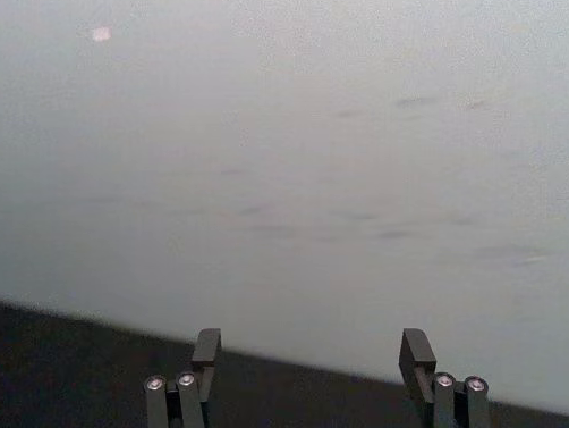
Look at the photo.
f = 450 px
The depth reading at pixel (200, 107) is 43.1 cm.
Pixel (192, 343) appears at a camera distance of 54.0 cm.
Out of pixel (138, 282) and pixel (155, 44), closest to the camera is pixel (155, 44).
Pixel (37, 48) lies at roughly 47.4 cm from the camera.
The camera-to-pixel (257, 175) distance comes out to 43.6 cm.
